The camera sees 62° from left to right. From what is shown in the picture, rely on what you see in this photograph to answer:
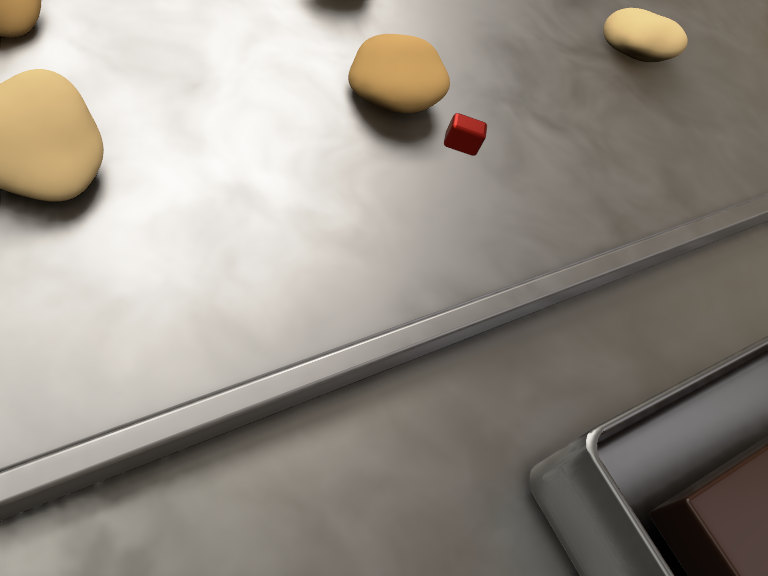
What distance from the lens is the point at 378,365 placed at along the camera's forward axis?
28.8cm

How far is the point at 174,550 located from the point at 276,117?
0.219m

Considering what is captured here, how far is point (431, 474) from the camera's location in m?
0.281

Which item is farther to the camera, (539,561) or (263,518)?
(539,561)

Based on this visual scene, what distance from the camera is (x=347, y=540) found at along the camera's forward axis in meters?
0.258

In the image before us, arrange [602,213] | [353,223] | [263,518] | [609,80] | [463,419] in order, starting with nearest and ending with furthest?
1. [263,518]
2. [463,419]
3. [353,223]
4. [602,213]
5. [609,80]

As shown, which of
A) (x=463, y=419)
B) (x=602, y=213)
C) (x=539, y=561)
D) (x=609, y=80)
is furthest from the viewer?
(x=609, y=80)

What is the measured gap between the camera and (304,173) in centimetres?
33.2

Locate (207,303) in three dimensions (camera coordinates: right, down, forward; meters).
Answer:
(-0.077, 0.007, 0.279)

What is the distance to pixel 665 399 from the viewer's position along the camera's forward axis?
26.8 cm

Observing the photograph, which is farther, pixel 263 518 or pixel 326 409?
pixel 326 409

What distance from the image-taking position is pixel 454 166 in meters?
0.364

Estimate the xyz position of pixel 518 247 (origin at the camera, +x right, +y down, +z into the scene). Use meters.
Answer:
(0.072, -0.022, 0.344)

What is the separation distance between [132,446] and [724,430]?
0.284m

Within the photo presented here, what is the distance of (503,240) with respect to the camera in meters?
0.344

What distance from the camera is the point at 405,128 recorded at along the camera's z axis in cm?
36.9

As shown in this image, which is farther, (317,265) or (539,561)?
(317,265)

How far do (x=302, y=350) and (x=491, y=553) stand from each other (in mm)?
117

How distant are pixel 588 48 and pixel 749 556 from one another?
348 mm

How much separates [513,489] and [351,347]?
9.7cm

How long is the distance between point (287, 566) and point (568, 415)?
152mm

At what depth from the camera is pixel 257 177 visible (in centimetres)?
32.2

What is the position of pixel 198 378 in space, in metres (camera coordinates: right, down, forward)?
(-0.075, 0.037, 0.261)
